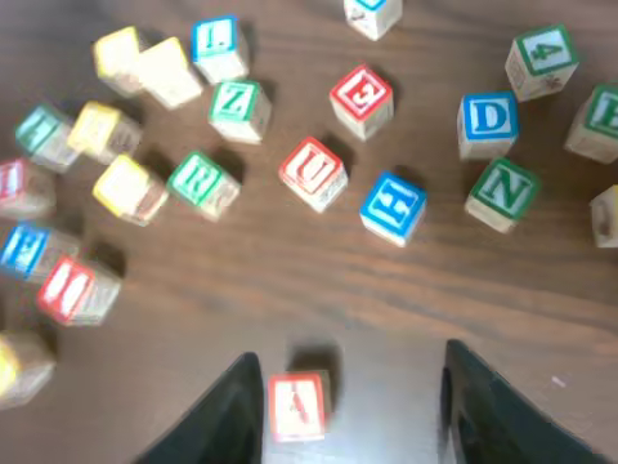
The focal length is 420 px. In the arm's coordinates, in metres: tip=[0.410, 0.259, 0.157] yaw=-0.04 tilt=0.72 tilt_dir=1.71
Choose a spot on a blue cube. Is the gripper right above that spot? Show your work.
Blue cube: at (392, 210)
Spot straight below the gripper: (383, 361)
Error right in the picture ≈ 0.008 m
Error up in the picture ≈ 0.085 m
Picture right, in the arm's axes = (cos(yaw), sin(yaw)) = (cos(-0.04), sin(-0.04)) = (0.999, -0.040)
Picture up, in the arm's axes = (-sin(yaw), cos(yaw)) = (0.040, 0.999)
Move = error right × picture right + error up × picture up = 0.008 × (0.999, -0.040) + 0.085 × (0.040, 0.999) = (0.011, 0.085) m
New position = tip + move = (0.410, 0.259) + (0.011, 0.085) = (0.421, 0.344) m
Distance to move = √(0.011² + 0.085²) = 0.086 m
Lined up (within 0.02 m)? 0.086 ≥ 0.02, so no
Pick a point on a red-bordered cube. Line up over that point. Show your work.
Red-bordered cube: at (312, 172)
Spot straight below the gripper: (383, 361)
Error right in the picture ≈ -0.040 m
Error up in the picture ≈ 0.111 m
Picture right, in the arm's axes = (cos(yaw), sin(yaw)) = (cos(-0.04), sin(-0.04)) = (0.999, -0.040)
Picture up, in the arm's axes = (-sin(yaw), cos(yaw)) = (0.040, 0.999)
Move = error right × picture right + error up × picture up = -0.040 × (0.999, -0.040) + 0.111 × (0.040, 0.999) = (-0.036, 0.112) m
New position = tip + move = (0.410, 0.259) + (-0.036, 0.112) = (0.374, 0.371) m
Distance to move = √((-0.036)² + 0.112²) = 0.118 m
Lined up before the move (within 0.02 m)? 0.118 ≥ 0.02, so no
